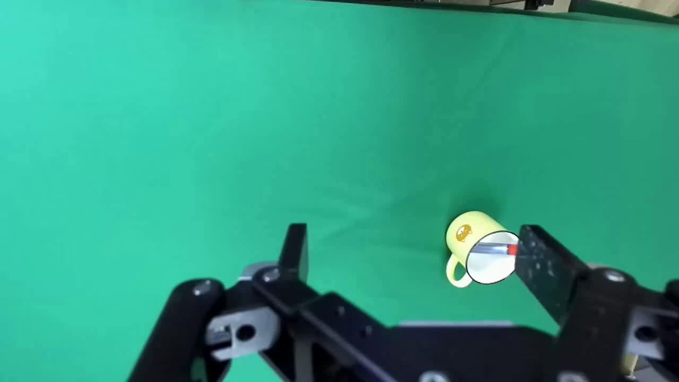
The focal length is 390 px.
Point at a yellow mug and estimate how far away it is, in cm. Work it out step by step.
Position in the image: (481, 243)
Endpoints: (481, 212), (481, 283)
Size in the image = 283 − 212 = 71 px
Real size ≈ 11.5 cm
Distance from the camera = focal length × real size / size in the image = 390 × 11.5 / 71 = 63.2 cm
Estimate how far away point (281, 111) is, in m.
0.540
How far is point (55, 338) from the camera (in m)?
0.613
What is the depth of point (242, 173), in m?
0.565
